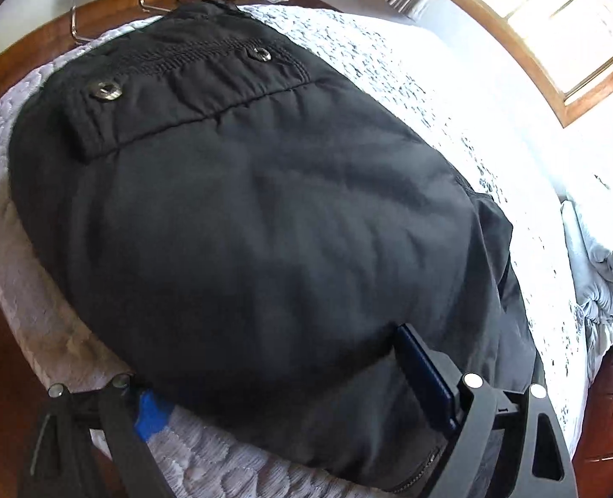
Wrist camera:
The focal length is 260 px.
what depth is point [276, 321] at
Round it.

about 9 cm

depth of point [82, 306]
Round it.

about 7 cm

Looking at this photo, what's the depth of the white quilted bed at [424, 72]? Round it.

about 50 cm

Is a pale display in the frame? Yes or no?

no

